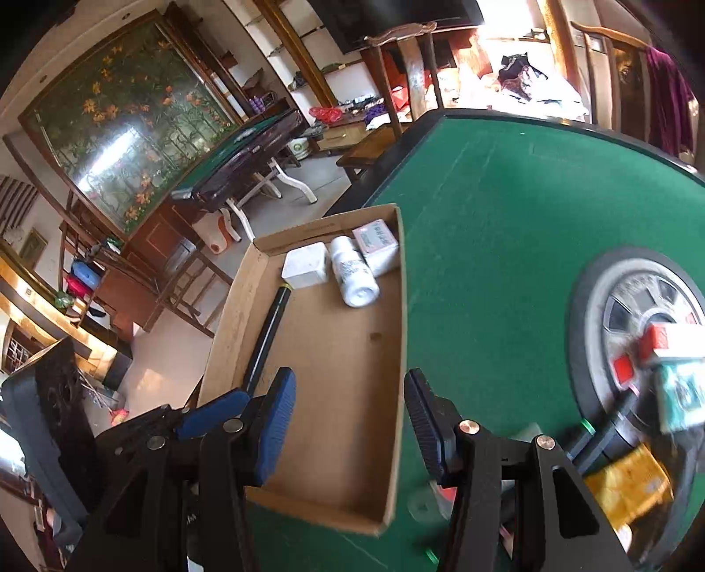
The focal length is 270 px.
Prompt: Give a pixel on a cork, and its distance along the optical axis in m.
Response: This image doesn't seem to have a cork in it.

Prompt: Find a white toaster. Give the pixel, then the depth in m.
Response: I'd need a view that shows the white toaster, and this one doesn't.

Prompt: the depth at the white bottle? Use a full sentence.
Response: Judging by eye, the white bottle is 0.244m from the camera.

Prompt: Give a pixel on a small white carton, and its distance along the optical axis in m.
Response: (x=377, y=240), 0.257m

